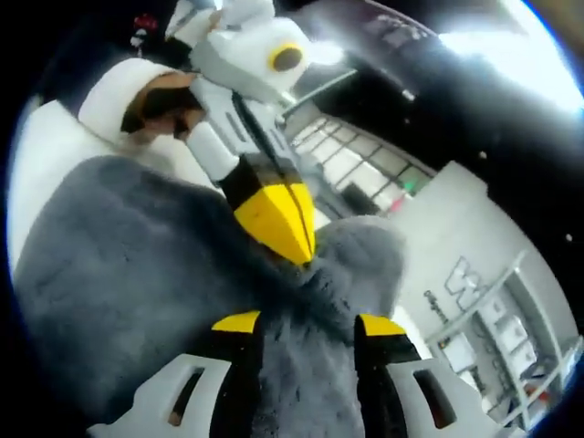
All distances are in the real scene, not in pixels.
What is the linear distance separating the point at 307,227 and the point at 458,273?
8.766 feet

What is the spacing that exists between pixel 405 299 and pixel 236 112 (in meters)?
2.68

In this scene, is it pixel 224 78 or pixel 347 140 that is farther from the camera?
pixel 347 140

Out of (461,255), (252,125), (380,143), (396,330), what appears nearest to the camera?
(396,330)

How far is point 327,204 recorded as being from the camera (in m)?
2.33

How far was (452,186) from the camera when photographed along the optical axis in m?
2.18

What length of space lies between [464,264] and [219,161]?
9.083 ft

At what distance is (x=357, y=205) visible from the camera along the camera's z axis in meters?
3.65

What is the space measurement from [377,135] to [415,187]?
180.4 centimetres

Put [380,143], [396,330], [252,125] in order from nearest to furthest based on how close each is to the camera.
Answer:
[396,330] → [252,125] → [380,143]

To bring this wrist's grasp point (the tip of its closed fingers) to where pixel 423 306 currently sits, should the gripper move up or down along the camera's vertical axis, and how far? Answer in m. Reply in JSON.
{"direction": "down", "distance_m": 0.944}

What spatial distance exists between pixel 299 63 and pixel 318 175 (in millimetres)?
2306

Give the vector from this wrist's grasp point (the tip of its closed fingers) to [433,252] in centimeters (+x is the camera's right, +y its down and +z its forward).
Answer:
(169.2, 27.3, 201.1)

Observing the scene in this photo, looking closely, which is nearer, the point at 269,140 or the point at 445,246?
the point at 269,140

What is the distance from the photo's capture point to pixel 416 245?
7.580 ft

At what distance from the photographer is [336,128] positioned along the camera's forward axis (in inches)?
208.35

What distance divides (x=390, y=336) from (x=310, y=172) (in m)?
2.37

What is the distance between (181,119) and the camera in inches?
3.88

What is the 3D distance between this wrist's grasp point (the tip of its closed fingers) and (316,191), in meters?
2.13

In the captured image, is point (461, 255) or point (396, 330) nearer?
point (396, 330)

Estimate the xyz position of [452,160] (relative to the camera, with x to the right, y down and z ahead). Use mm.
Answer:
(2369, -1079, 2316)

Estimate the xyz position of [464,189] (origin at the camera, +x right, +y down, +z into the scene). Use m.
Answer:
(2.290, -0.546, 2.056)

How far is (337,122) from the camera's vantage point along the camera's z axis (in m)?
5.34

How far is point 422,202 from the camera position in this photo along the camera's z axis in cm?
240.9

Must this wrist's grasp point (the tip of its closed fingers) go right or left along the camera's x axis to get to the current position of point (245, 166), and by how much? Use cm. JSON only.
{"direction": "left", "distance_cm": 4.2}

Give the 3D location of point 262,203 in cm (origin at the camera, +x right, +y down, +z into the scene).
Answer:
(-2.2, -1.3, 9.9)

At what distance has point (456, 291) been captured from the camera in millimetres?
1774
